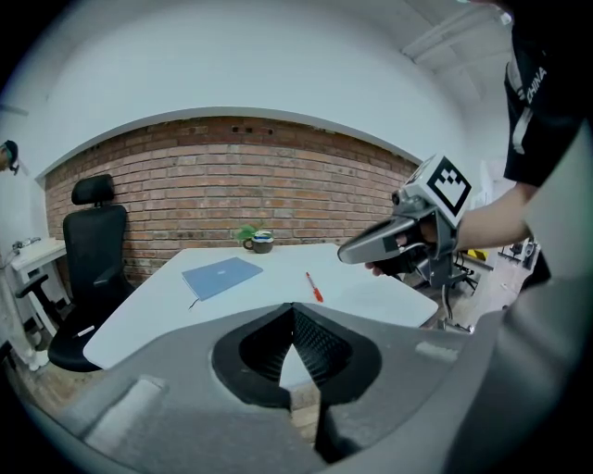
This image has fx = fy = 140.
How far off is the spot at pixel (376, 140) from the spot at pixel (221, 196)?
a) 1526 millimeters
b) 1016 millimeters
b
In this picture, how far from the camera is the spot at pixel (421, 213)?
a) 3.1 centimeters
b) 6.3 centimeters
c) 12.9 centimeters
c
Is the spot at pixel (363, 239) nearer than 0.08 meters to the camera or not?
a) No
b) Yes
a
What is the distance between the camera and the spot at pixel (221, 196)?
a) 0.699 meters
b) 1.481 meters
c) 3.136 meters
a
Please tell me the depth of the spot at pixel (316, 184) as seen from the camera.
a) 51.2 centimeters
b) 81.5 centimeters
b
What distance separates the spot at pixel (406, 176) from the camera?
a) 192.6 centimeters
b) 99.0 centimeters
b
